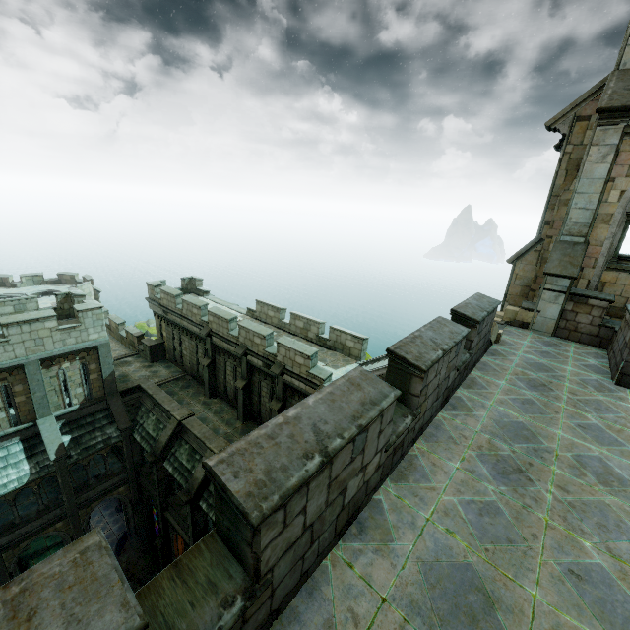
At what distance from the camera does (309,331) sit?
1870cm

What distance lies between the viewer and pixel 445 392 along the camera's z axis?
6301mm

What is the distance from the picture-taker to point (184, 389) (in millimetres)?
21359

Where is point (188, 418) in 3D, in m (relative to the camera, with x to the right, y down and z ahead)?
(-7.06, 5.80, 17.58)

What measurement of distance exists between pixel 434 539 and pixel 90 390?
20.5 m

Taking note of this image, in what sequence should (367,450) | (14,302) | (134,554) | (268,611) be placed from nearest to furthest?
1. (268,611)
2. (367,450)
3. (14,302)
4. (134,554)

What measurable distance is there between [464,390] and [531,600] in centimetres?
429

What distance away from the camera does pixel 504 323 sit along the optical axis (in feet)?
39.0

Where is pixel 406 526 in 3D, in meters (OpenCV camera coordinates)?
(1.16, 2.70, 4.03)

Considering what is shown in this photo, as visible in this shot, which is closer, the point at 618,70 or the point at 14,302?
the point at 618,70

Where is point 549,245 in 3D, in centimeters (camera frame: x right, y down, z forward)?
(861, -254, 1155)

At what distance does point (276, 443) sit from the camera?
2.88 meters

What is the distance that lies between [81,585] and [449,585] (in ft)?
11.6

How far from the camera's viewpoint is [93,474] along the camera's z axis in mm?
20234

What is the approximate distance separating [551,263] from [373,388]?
33.5ft

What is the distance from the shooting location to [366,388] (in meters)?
3.91

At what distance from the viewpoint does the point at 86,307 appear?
1689cm

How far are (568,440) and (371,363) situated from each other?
10.1 meters

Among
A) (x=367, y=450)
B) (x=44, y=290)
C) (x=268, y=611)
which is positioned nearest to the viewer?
(x=268, y=611)

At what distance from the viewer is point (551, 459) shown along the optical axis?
5359 mm

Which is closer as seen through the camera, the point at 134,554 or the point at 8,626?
the point at 8,626

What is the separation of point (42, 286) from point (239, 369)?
122 feet

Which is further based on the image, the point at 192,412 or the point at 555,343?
the point at 192,412
